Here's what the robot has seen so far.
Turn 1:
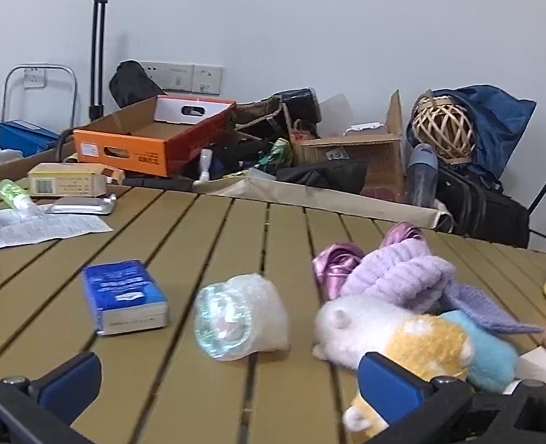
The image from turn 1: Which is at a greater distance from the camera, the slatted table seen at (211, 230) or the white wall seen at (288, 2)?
The white wall, I'd say.

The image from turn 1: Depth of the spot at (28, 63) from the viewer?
Roughly 111.8 centimetres.

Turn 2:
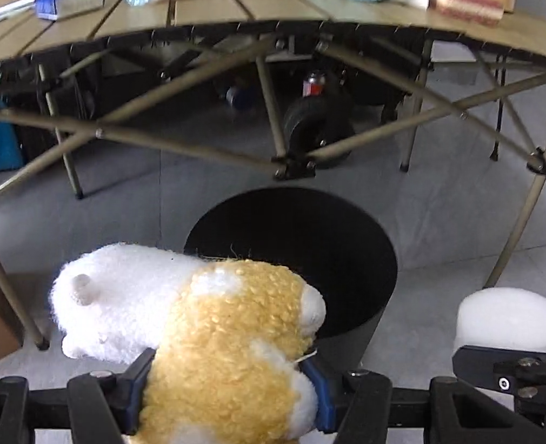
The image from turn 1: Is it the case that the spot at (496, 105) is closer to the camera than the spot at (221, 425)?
No

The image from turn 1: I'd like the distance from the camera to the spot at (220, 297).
It's roughly 27.0 centimetres from the lens.

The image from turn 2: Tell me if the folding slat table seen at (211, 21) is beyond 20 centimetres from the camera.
Yes

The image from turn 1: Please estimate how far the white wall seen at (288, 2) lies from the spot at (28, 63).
Just about 87.5 centimetres.

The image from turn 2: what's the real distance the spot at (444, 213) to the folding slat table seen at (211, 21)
Estimated: 78.4 centimetres.

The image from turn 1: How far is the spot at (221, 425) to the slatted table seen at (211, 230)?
It's about 33.5 centimetres.

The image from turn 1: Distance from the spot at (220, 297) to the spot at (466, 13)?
I get 127.5 centimetres.

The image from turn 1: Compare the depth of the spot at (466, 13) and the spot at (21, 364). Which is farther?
I think the spot at (466, 13).

